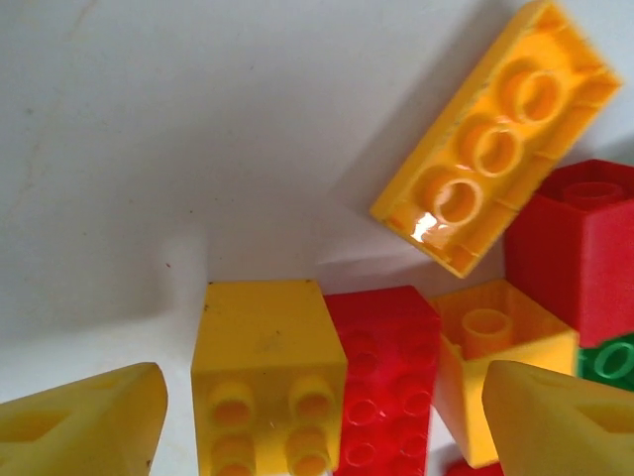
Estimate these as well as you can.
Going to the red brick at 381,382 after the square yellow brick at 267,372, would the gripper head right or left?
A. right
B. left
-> A
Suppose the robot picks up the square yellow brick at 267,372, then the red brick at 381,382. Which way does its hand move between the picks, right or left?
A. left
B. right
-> B
